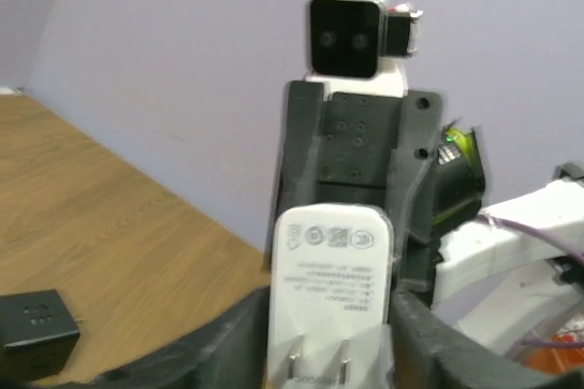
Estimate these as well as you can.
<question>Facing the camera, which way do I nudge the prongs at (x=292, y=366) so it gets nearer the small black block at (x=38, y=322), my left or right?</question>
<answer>right</answer>
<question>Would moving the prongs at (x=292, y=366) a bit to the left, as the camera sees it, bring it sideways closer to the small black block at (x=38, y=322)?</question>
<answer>yes</answer>
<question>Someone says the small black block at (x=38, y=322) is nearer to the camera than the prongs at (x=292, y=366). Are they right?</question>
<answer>no</answer>
